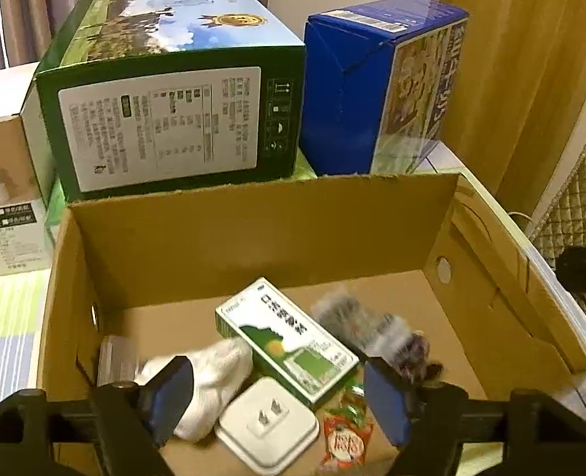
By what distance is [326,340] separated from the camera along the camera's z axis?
1.126 ft

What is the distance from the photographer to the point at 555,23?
0.618 meters

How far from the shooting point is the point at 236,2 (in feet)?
1.288

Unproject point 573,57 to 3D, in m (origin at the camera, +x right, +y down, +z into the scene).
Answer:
(0.580, -0.380, 0.694)

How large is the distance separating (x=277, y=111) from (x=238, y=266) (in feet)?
0.455

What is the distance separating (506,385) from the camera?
320mm

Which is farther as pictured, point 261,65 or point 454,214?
point 454,214

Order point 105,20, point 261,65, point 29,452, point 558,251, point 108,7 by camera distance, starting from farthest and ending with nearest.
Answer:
point 558,251, point 108,7, point 105,20, point 261,65, point 29,452

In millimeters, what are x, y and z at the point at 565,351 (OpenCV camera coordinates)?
(192, 77, 251)

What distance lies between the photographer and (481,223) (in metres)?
0.342

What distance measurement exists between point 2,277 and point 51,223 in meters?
0.134

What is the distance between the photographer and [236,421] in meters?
0.288

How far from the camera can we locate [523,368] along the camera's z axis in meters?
0.299

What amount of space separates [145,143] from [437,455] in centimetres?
30.6

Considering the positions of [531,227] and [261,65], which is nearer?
[261,65]

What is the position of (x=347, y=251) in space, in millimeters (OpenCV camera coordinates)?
(51, 12, 400)

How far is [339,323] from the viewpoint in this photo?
366 millimetres

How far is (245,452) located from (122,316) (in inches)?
6.87

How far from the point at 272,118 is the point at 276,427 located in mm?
238

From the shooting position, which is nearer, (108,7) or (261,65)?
(261,65)

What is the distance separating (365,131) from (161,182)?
7.79 inches

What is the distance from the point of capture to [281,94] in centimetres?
32.4

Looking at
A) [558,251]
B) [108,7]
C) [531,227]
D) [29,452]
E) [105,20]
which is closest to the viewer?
[29,452]
